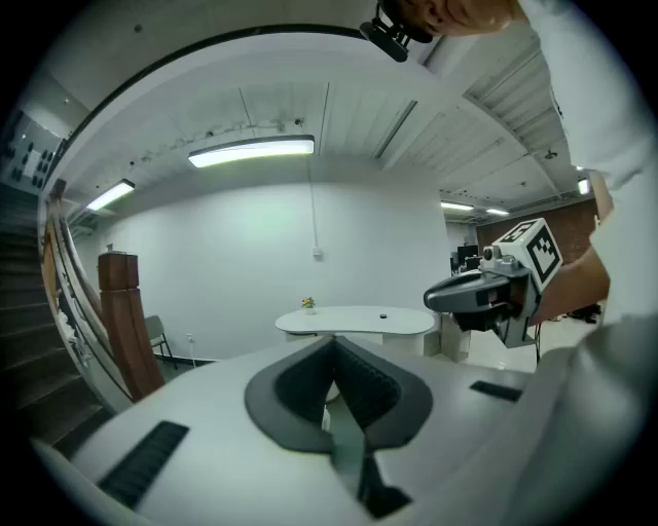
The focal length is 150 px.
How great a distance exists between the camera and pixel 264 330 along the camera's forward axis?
1.597 m

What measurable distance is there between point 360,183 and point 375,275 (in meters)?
1.146

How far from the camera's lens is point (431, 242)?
1832 mm

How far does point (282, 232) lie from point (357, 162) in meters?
1.307

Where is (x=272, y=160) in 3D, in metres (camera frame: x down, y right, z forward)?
(-1.270, -0.713, 1.683)

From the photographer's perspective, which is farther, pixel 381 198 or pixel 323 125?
pixel 381 198

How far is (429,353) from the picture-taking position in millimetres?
1669

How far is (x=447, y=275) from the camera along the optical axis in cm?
183.1

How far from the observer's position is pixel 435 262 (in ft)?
5.979

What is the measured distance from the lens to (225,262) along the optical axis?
1589mm

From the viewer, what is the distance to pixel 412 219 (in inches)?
71.80

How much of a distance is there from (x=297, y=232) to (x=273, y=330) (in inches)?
44.67

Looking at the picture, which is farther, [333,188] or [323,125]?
[333,188]

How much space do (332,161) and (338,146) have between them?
0.694 ft

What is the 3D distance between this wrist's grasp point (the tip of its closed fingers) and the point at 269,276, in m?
1.665

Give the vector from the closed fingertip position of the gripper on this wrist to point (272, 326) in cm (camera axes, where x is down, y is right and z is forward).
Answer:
(67.5, -64.5, 149.9)

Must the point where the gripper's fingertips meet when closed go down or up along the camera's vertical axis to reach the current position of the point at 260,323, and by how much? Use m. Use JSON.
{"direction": "down", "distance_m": 0.643}

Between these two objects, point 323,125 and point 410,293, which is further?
point 410,293

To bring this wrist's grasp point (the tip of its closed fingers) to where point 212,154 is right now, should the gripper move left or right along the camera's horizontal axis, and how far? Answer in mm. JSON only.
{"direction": "left", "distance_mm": 1065}

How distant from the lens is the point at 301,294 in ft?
5.427

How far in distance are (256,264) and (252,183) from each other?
0.995m

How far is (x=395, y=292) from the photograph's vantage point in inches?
68.90

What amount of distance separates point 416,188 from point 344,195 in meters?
1.051

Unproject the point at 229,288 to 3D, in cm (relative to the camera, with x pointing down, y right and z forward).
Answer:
(30.5, -114.1, 158.0)

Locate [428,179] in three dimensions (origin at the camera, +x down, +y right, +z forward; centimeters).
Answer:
(-121.2, 144.4, 189.6)
